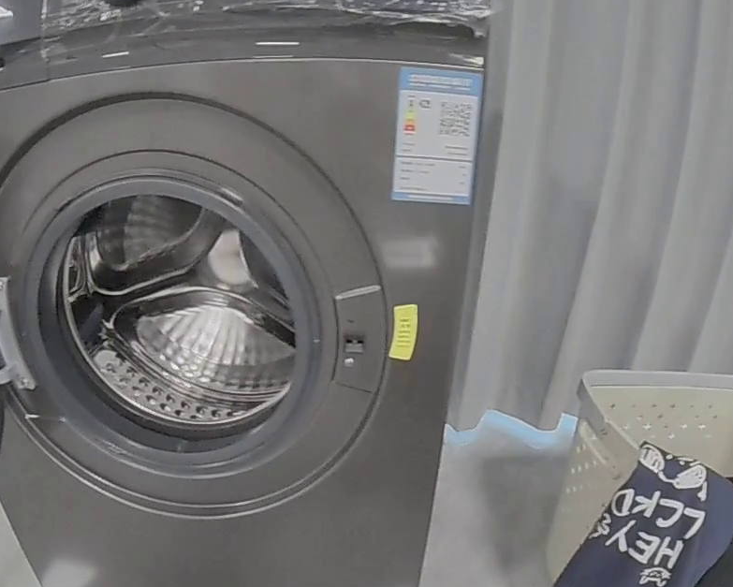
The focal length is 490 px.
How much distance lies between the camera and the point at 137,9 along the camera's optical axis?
0.36 metres

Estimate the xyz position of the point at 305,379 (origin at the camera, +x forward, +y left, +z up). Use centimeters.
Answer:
(48.0, 6.1, -8.5)

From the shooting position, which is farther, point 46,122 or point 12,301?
point 12,301

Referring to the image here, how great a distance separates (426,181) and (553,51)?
750 mm

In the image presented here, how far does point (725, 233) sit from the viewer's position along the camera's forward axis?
3.290ft

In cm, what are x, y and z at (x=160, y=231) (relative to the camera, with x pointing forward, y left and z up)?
(73.5, 32.0, 10.4)

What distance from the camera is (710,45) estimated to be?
856 mm

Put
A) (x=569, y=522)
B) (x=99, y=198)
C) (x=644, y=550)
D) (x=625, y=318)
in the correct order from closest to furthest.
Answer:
1. (x=99, y=198)
2. (x=644, y=550)
3. (x=569, y=522)
4. (x=625, y=318)

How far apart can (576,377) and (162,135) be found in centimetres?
102.0

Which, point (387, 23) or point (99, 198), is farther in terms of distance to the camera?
point (99, 198)

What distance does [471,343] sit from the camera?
41.13 inches

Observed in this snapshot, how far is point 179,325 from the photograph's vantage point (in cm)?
77.9

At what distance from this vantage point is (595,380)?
2.294 feet

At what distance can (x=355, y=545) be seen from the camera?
0.54 meters

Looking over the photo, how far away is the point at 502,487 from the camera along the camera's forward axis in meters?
0.95

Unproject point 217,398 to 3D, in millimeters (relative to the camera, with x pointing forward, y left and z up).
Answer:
(691, 221, -151)

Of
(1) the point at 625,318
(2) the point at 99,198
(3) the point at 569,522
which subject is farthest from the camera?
(1) the point at 625,318

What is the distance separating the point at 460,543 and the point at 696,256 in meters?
0.88

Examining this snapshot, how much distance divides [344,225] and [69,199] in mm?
262

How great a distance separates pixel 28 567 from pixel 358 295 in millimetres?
774

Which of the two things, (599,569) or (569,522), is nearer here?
(599,569)

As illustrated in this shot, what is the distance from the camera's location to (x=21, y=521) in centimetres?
54.2

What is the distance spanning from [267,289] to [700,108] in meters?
0.95
